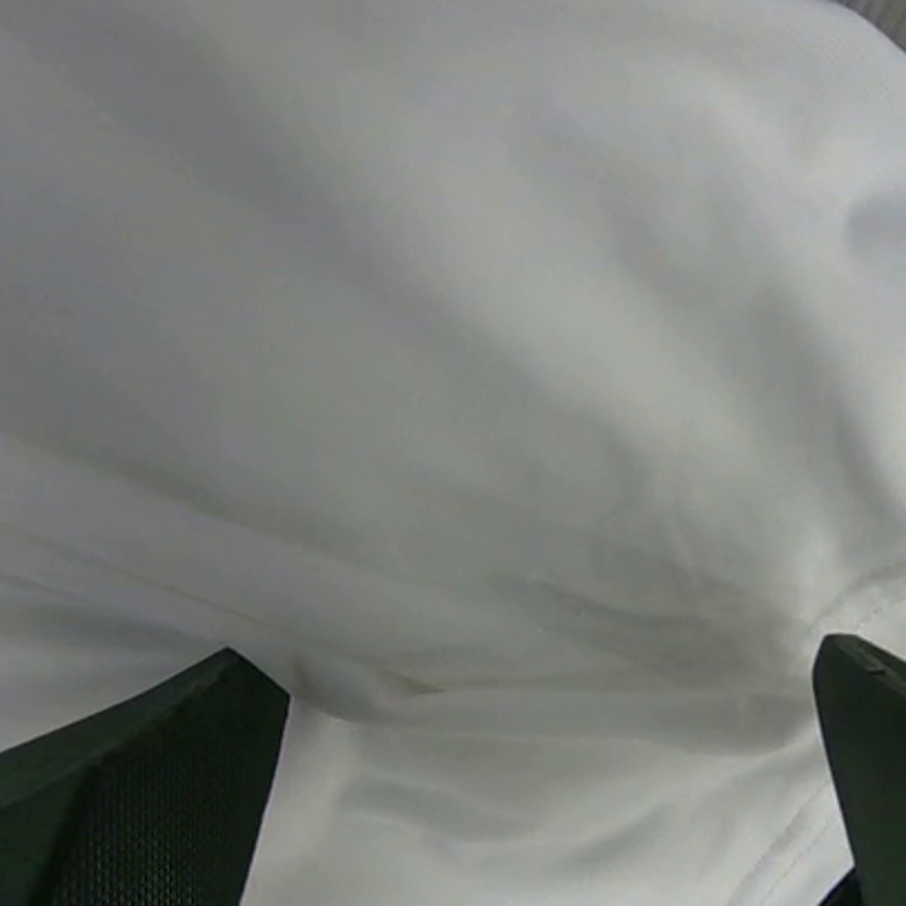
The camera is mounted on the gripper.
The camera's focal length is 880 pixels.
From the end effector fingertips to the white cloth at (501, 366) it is 5 centimetres.
